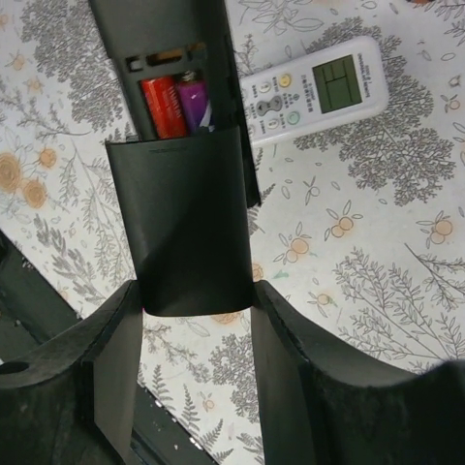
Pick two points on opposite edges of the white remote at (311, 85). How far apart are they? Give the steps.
Physical size ≈ 5.0 cm
Edge pixels: (303, 56), (324, 129)
Apparent size = √((324 - 303)² + (129 - 56)²) = 76 px
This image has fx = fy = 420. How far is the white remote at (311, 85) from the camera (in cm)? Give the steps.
Depth = focal length · physical size / apparent size = 420 · 5.0 / 76 = 27.6 cm
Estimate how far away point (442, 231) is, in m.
0.272
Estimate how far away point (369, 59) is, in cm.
25.5
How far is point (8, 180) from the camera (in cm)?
42.0
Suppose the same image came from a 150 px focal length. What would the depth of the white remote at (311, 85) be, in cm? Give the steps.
Depth = focal length · physical size / apparent size = 150 · 5.0 / 76 = 9.9 cm
